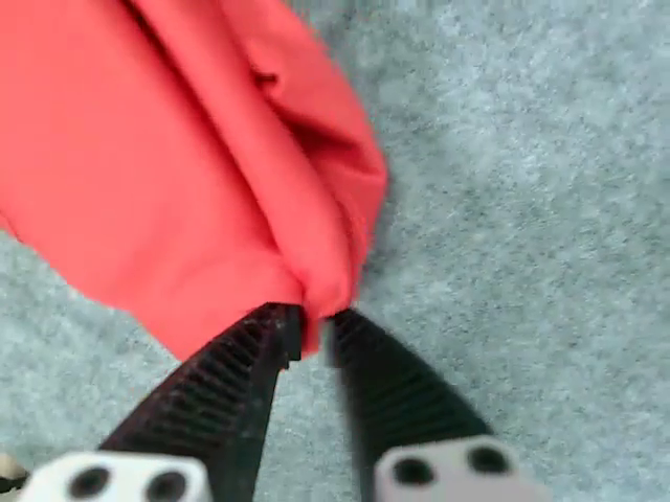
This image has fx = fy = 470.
Q1. Report the depth value at the point at (652,299). (in centimeters) Leave out the unit.
A1. 16.6

Q2. In this picture, how far from the camera is the point at (424,157)? (in centimeters) Leave out the unit.
A2. 14.6

Q3. Depth to the point at (429,170), please. (in centimeters) Leave out the unit.
A3. 14.8

